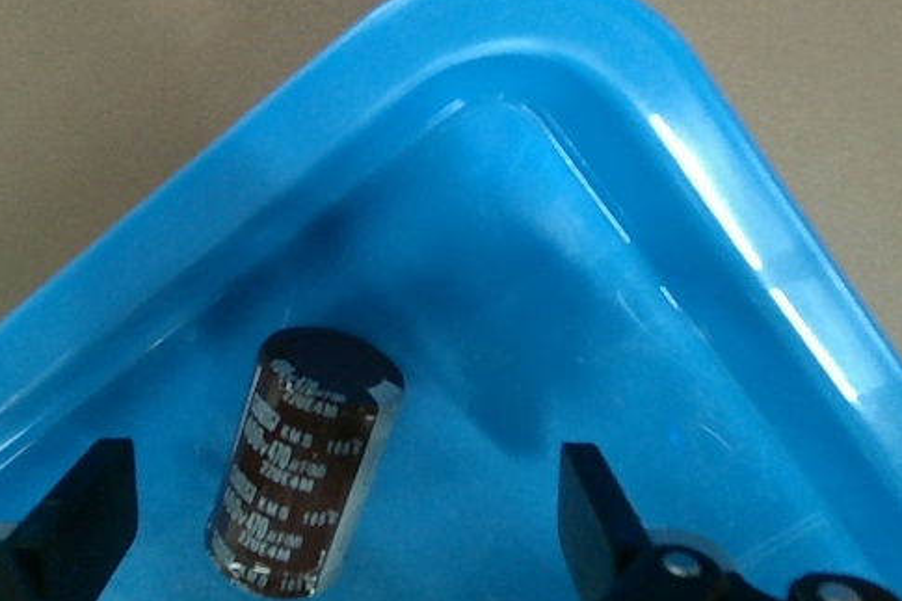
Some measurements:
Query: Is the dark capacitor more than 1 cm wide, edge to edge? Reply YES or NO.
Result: YES
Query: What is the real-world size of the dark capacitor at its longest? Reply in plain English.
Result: Roughly 5.2 cm.
